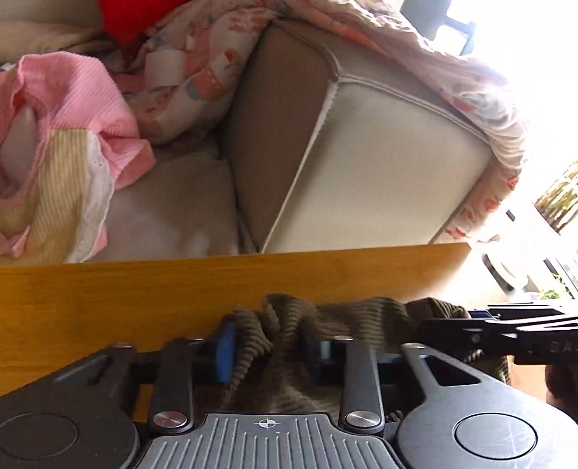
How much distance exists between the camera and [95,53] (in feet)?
1.46

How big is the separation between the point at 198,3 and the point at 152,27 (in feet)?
0.32

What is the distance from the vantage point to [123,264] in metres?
0.17

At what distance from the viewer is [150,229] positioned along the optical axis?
0.29 m

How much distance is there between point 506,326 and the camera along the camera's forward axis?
0.493 feet

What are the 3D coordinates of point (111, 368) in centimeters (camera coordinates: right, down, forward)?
(-4.7, 3.6, 7.3)

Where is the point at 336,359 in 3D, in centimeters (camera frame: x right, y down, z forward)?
(1.5, 3.9, 9.6)

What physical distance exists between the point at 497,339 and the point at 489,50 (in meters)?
2.70

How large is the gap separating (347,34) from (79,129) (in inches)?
9.49

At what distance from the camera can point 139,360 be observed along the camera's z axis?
0.268ft

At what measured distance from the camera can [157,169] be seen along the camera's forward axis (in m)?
0.33

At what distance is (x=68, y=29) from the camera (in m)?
0.43

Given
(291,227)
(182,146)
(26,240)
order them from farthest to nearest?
(182,146), (291,227), (26,240)

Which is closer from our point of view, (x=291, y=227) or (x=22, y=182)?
(x=22, y=182)

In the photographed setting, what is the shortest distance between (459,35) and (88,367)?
118.19 inches

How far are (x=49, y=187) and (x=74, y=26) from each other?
0.54 meters

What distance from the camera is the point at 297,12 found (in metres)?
0.29

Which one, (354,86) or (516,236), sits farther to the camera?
(516,236)

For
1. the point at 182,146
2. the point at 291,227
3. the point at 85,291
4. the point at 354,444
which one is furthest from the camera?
the point at 182,146

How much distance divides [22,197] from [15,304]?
0.11 m

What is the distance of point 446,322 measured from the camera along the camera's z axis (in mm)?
160

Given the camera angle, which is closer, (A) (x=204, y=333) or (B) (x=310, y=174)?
(A) (x=204, y=333)

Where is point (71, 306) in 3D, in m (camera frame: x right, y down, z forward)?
(-0.111, 0.037, 0.139)
